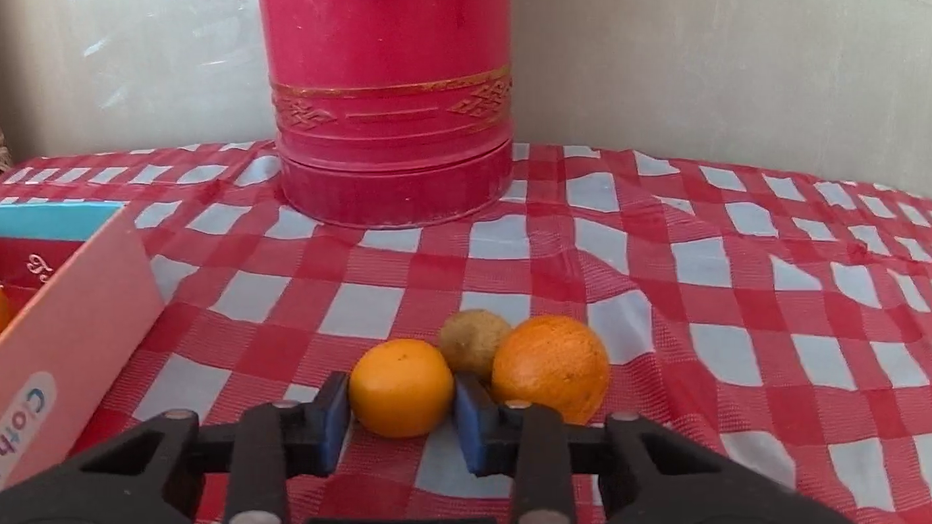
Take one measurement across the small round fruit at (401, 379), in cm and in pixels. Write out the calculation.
Actual size: about 2.8 cm
Opposite edges: (401, 340), (401, 438)
Size in the image = 438 - 340 = 98 px
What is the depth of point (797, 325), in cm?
17.6
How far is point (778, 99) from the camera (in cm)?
30.0
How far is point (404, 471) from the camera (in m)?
0.147
